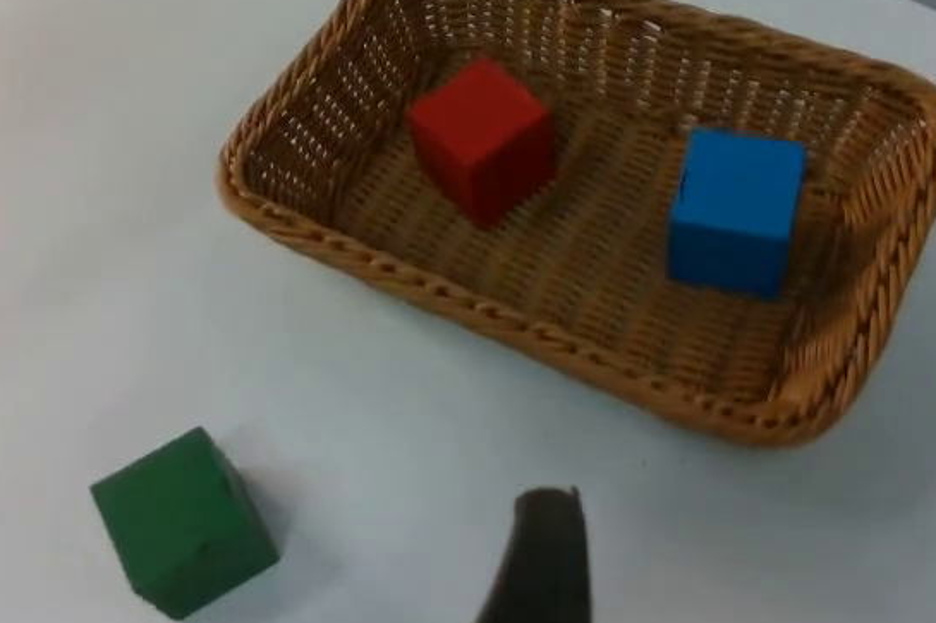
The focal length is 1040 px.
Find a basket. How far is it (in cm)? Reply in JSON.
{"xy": [504, 311], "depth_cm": 42.2}
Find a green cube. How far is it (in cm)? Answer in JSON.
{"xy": [182, 524], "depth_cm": 40.5}
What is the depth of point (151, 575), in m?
0.395
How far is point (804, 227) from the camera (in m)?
0.488
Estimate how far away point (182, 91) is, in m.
0.590
